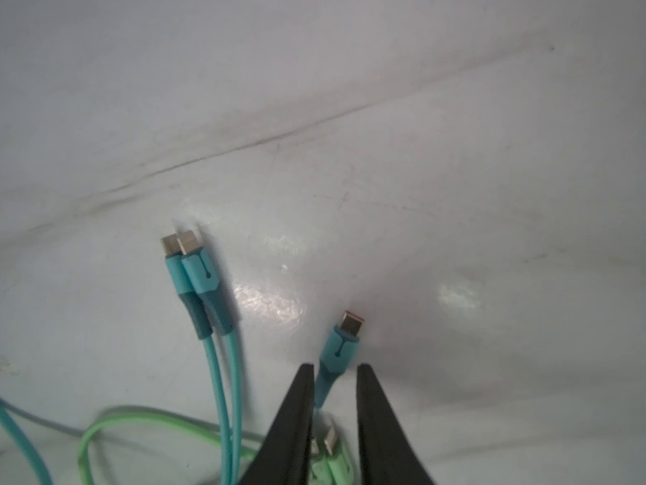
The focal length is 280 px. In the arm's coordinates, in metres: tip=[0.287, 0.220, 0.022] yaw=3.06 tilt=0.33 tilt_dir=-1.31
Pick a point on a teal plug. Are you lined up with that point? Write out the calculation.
Teal plug: at (341, 344)
Where the gripper would land: (339, 367)
Error right in the image ≈ 0.001 m
Error up in the image ≈ 0.009 m
Image right, in the arm's axes = (cos(yaw), sin(yaw)) = (cos(3.06), sin(3.06)) = (-0.997, 0.082)
Image up, in the arm's axes = (-sin(yaw), cos(yaw)) = (-0.082, -0.997)
Move = error right * image right + error up * image up = 0.001 * (-0.997, 0.082) + 0.009 * (-0.082, -0.997) = (-0.002, -0.009) m
Goal = tip + move = (0.287, 0.220) + (-0.002, -0.009) = (0.285, 0.211) m
Distance to move = sqrt((-0.002)^2 + (-0.009)^2) = 0.009 m
Lined up (within 0.02 m)? 0.009 < 0.02, so yes
